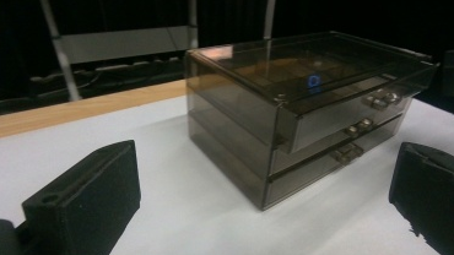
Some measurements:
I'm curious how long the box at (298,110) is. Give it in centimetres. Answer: 26.2 centimeters
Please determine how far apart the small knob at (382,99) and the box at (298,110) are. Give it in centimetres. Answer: 10.4 centimeters
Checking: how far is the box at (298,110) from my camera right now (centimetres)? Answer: 18.0 centimeters
